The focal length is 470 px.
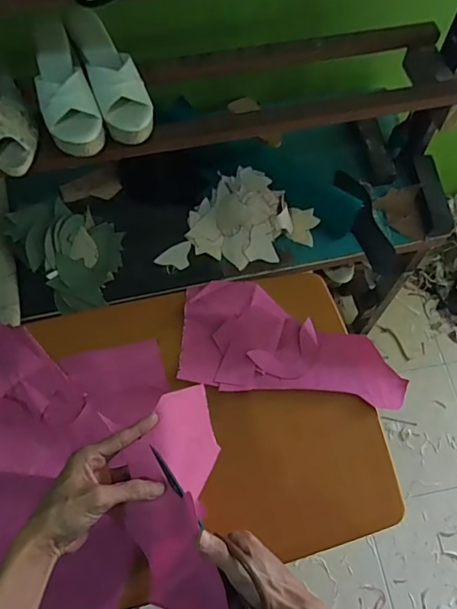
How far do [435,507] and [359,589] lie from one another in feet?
1.121

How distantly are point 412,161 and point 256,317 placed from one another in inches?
22.64

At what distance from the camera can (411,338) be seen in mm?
1569

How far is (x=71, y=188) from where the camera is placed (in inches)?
43.43

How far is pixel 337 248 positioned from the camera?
103.8 centimetres

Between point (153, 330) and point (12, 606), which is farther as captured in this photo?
point (153, 330)

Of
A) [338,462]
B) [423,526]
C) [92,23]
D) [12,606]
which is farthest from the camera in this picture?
[423,526]

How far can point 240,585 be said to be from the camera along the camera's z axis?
41.0 centimetres

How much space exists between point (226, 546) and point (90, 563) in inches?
12.18

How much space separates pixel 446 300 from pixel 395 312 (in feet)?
0.641

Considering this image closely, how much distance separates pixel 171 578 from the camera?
483 mm

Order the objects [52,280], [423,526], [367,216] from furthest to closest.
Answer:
[423,526] → [367,216] → [52,280]

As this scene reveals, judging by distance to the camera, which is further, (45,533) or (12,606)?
(45,533)

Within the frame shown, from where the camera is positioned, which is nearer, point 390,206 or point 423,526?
point 390,206

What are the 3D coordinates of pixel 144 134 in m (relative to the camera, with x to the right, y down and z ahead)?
(-0.129, -0.256, 0.779)

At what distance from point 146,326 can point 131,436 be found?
431mm

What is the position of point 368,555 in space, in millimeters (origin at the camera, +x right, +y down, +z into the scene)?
(407, 730, 1263)

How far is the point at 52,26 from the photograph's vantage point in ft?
2.632

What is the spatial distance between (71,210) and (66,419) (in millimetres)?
454

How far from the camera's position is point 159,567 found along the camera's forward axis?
492 mm

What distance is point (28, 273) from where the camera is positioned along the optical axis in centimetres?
93.7

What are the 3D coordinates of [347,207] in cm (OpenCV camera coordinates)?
(25.1, -19.8, 103.0)

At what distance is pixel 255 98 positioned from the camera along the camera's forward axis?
120.7cm
